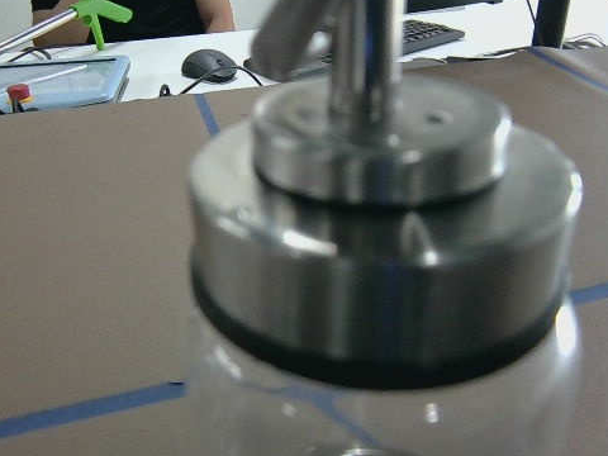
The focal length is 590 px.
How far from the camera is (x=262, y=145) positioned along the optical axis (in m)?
0.267

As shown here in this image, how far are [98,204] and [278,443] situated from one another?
0.239m

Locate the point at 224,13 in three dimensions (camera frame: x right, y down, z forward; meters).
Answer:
(-0.203, -0.551, 1.482)

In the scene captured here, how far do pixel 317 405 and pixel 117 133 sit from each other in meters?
0.354

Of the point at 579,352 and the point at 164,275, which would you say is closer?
the point at 579,352

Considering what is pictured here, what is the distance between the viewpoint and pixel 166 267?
13.43 inches

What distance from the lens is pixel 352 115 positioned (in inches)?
10.36

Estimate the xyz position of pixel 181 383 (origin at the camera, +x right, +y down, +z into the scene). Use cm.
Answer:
(-5.6, 7.0, 26.6)

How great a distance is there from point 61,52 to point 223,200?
1010 millimetres

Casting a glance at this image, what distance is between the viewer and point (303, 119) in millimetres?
270

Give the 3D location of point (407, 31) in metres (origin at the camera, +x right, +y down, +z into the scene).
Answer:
(0.203, -0.389, 1.154)

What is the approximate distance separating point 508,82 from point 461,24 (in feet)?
2.231

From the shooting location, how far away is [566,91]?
597mm

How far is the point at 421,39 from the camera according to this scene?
3.625 ft

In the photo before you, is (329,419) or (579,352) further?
(579,352)

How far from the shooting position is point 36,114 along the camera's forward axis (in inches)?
21.96

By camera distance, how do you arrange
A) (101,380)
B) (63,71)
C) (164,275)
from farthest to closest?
(63,71), (164,275), (101,380)

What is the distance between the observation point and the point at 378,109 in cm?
25.4

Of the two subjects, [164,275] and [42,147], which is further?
[42,147]

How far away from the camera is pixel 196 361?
0.277 metres

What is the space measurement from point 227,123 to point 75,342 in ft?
0.955

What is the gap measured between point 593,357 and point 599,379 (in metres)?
0.014

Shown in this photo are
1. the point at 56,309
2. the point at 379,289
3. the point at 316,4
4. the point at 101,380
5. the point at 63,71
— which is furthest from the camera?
the point at 63,71
